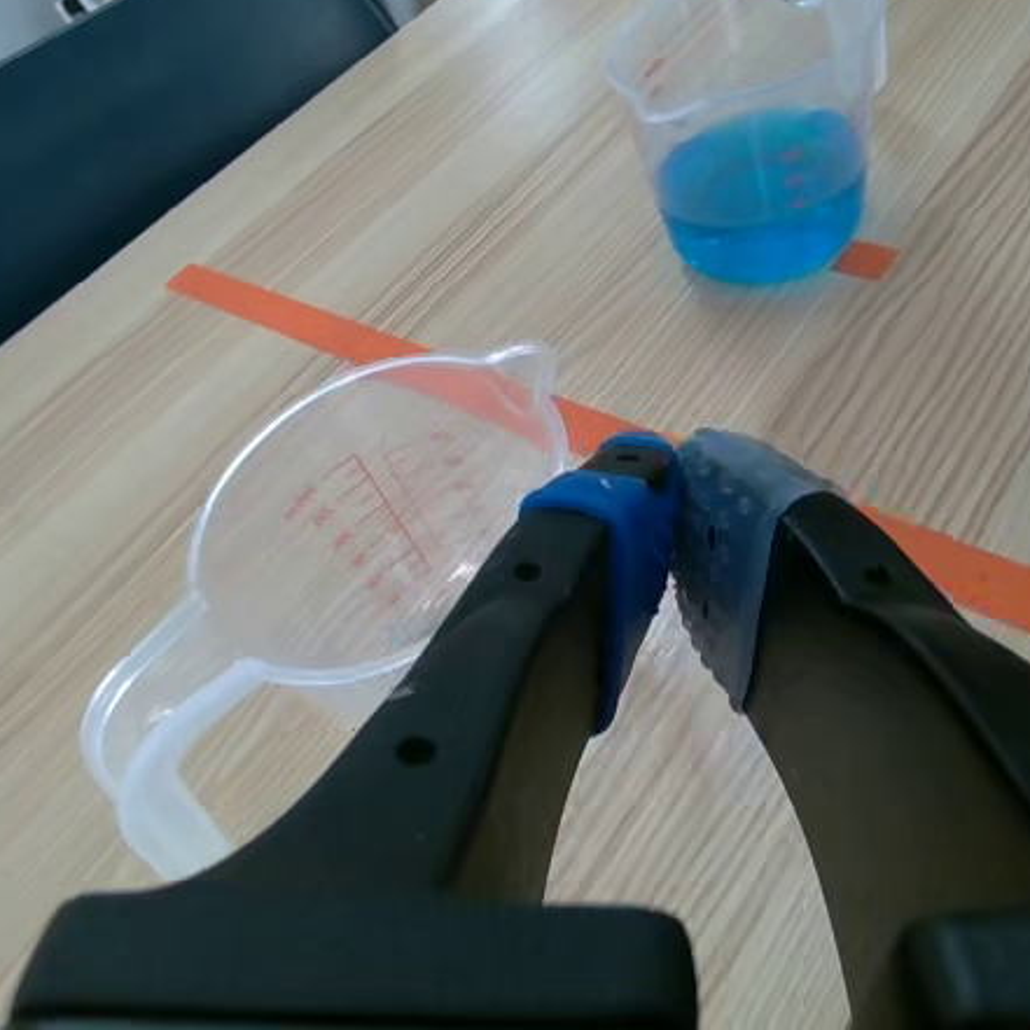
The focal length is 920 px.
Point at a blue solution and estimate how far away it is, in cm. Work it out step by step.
Pixel: (762, 190)
Edge pixels: (659, 195), (863, 195)
Size in the image = 863 - 659 = 204 px
Physical size ≈ 7.3 cm
Distance from the camera = focal length · physical size / size in the image = 920 · 7.3 / 204 = 32.9 cm
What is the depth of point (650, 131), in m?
0.305
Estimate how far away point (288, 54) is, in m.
0.603
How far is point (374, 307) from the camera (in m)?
0.411
